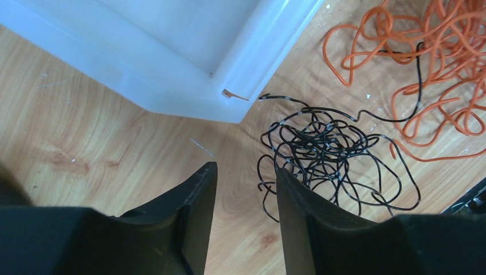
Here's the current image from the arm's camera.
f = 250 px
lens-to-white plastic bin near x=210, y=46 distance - 150 millimetres
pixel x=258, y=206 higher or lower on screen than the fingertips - lower
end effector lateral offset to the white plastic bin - left 23 millimetres
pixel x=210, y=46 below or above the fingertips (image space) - above
